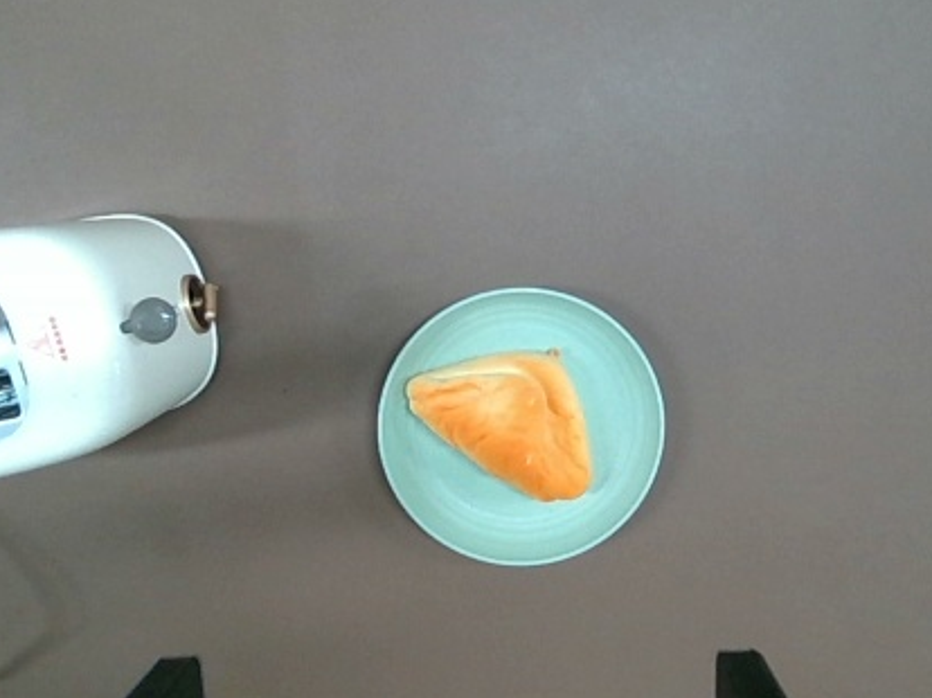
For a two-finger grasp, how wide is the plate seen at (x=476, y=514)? 200mm.
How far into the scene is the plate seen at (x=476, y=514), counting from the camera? 628mm.
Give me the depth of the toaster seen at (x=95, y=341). 448mm.
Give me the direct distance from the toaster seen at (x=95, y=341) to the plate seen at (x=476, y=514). 288mm.
